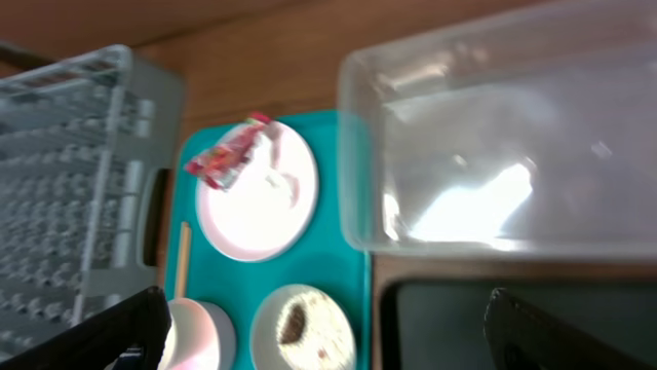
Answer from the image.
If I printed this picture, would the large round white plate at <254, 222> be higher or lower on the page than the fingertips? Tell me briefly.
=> The large round white plate at <254, 222> is higher in the picture.
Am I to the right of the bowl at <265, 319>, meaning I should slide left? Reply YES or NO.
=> YES.
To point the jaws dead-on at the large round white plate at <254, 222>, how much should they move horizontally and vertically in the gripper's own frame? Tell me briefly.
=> Move the gripper 9.8 centimeters left and 16.0 centimeters down.
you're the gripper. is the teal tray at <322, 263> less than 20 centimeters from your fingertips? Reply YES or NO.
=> NO.
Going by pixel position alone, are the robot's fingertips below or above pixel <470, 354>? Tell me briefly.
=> The robot's fingertips appear above pixel <470, 354> in the 2D image.
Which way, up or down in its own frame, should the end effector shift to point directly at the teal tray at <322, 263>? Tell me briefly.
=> Move down.
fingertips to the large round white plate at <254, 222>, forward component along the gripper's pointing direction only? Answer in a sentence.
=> In the pointing direction, the distance still to close between the jaws and the large round white plate at <254, 222> is 31.0 centimeters.
